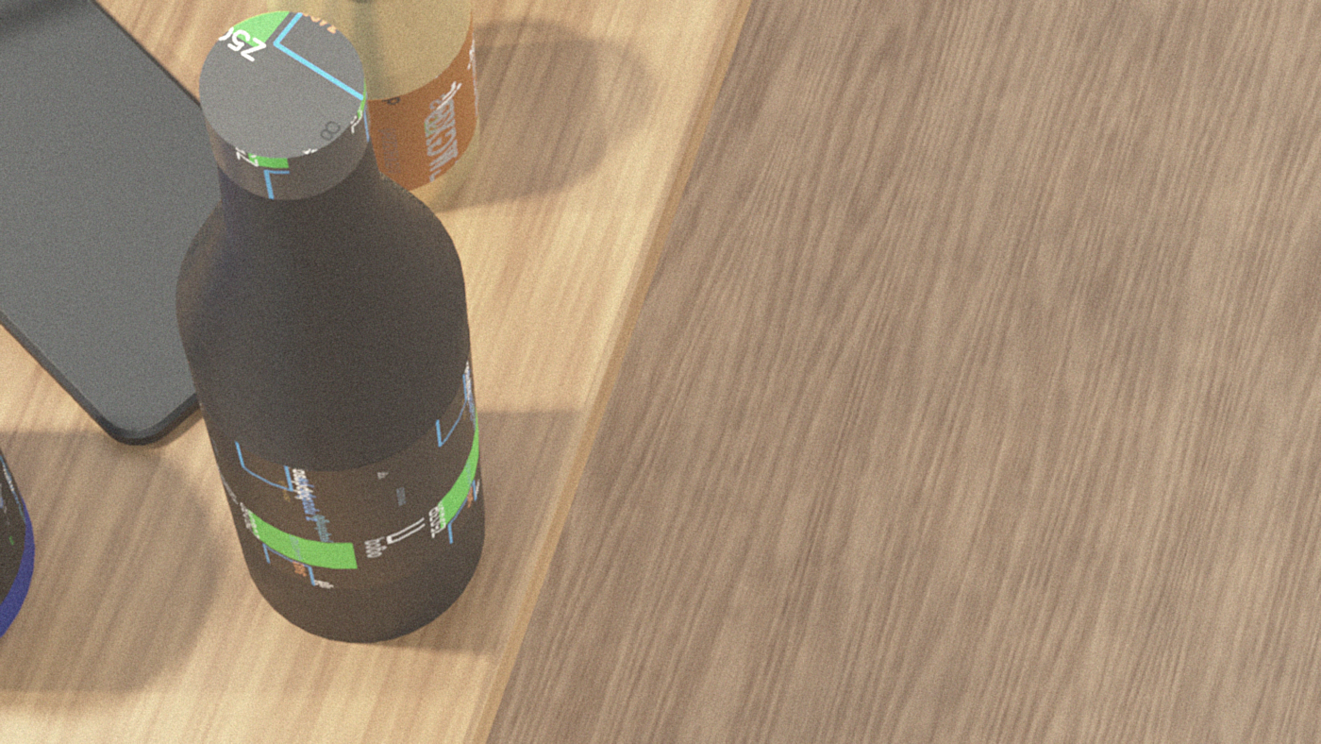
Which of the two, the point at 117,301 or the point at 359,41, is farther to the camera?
the point at 117,301

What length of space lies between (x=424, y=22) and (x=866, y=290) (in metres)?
0.926

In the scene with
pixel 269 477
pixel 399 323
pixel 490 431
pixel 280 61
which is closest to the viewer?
pixel 280 61

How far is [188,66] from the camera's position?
861mm

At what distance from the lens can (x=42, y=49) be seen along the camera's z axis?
33.55 inches

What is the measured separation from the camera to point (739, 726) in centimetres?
159.0

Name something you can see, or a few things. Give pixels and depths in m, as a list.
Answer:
- bottle (329, 346): 0.656 m

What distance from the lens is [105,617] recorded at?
802mm

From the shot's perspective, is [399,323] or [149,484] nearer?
[399,323]

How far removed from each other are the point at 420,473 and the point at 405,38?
0.373 ft

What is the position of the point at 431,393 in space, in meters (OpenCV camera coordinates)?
(-0.047, 0.004, 0.684)

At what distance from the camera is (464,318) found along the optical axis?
68.8cm

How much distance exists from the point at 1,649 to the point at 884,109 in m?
0.985

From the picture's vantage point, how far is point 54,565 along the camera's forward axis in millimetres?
807

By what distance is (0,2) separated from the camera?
0.857 meters

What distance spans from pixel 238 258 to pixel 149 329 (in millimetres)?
183

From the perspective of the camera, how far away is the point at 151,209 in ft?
2.739

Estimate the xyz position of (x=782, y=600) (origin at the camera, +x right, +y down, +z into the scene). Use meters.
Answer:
(0.060, 0.112, 1.615)
